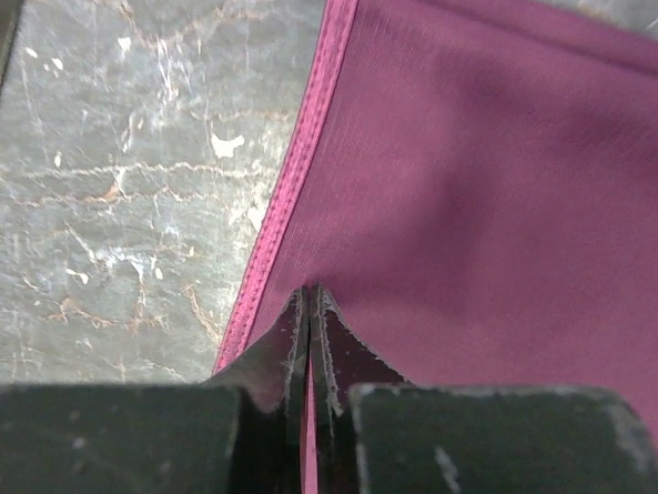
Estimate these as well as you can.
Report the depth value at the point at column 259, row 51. Approximately 5.7 inches.
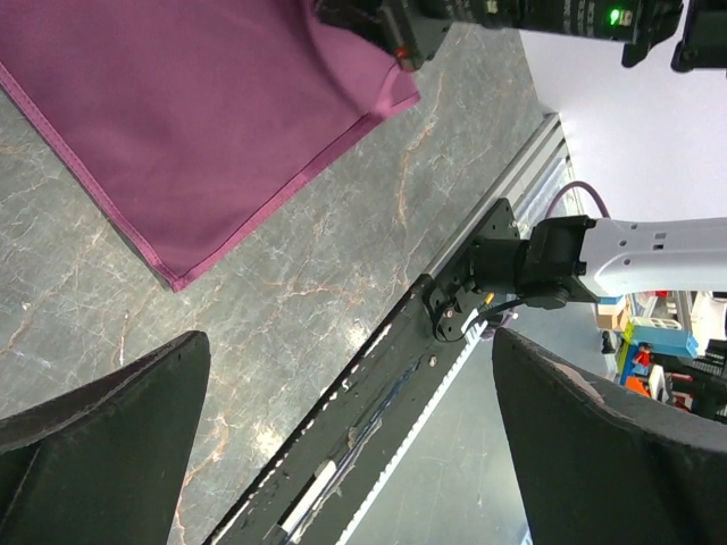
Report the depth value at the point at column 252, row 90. Approximately 14.5 inches.
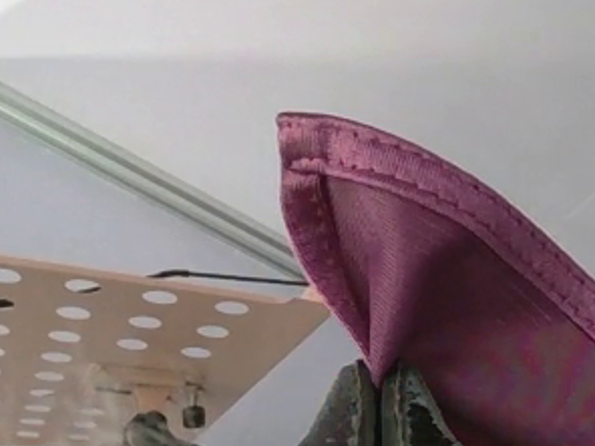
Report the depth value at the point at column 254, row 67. Approximately 33.6 inches.
